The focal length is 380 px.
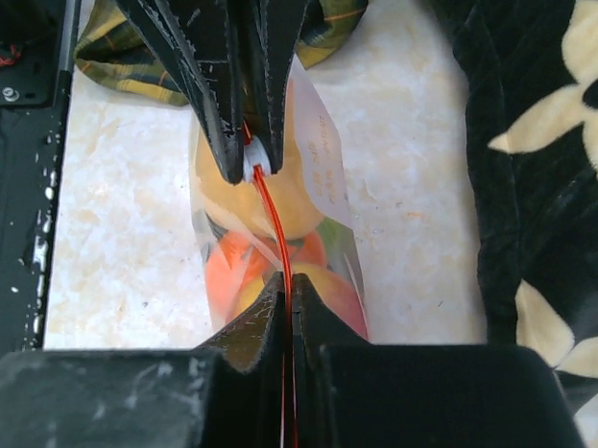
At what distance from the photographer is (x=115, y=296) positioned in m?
0.341

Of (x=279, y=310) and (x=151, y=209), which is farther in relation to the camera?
(x=151, y=209)

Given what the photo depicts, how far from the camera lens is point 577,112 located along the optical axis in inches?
10.87

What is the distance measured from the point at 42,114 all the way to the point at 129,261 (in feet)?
0.625

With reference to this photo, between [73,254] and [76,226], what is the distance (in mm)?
28

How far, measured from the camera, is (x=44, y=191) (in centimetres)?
36.7

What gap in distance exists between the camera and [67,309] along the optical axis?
33.4 centimetres

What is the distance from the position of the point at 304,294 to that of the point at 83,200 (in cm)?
33.2

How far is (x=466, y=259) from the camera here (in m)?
0.374

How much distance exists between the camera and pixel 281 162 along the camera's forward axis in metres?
0.136

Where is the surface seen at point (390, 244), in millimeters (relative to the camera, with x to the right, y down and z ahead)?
(91, 20, 374)

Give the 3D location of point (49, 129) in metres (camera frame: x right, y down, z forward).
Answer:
(-0.259, -0.098, 0.389)

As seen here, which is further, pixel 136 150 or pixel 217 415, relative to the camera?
pixel 136 150

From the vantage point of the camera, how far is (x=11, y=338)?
322 millimetres

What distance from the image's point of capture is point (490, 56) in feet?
1.175

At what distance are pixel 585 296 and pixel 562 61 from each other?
0.590ft

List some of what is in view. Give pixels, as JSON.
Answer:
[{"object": "zipper", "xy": [273, 216]}]

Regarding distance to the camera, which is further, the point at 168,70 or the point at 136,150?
the point at 136,150
